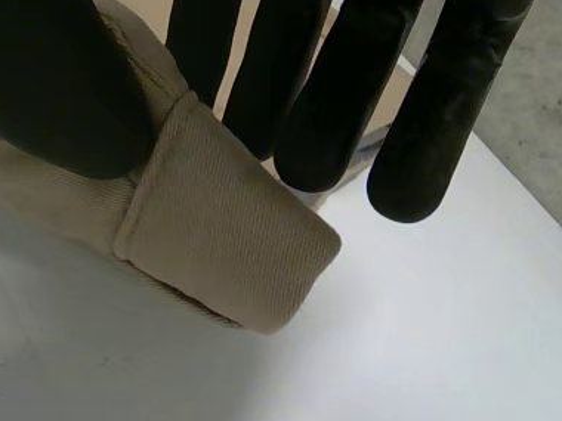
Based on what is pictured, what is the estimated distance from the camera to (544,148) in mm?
583

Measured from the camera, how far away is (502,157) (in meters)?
0.603

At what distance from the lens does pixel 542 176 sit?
58.7 centimetres

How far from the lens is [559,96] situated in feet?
1.872

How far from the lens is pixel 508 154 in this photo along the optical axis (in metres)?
0.602
